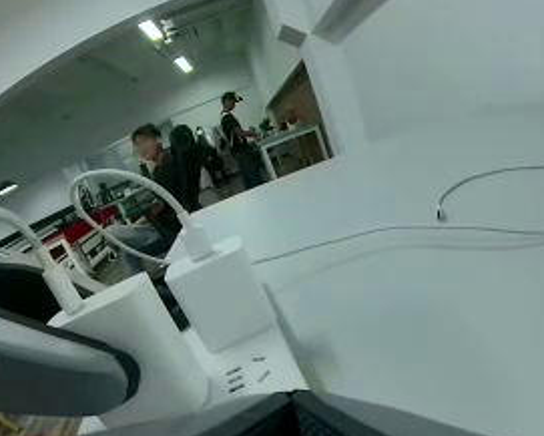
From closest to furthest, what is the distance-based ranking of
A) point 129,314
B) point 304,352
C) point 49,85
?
point 129,314
point 304,352
point 49,85

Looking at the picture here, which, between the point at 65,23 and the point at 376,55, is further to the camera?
the point at 65,23

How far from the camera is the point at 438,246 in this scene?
0.234 m

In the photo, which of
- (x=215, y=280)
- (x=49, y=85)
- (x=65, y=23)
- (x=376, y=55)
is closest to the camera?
(x=215, y=280)

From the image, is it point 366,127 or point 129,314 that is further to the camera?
point 366,127

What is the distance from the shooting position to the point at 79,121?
464.0 centimetres

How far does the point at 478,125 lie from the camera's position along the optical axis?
24.37 inches

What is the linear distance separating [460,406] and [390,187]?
0.356 meters

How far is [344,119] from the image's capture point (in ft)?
7.908

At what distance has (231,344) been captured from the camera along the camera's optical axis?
165 millimetres

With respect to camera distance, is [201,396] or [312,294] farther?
[312,294]

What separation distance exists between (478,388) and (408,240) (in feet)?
0.550

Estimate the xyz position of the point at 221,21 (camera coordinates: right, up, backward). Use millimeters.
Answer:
(-872, 3290, -4619)

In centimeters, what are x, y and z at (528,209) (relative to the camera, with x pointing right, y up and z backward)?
(23.6, 1.2, -22.3)

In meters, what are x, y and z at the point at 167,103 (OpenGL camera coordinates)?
(-1.762, 1.933, -4.876)

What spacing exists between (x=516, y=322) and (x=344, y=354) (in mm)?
104

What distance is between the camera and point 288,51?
331.0cm

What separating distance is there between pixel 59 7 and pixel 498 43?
3.072 meters

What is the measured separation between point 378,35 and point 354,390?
6.383 feet

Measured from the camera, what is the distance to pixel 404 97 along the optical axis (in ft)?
5.162

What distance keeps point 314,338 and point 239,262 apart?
8.1 cm

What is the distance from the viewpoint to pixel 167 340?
122mm

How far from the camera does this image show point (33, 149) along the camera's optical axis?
4484 millimetres
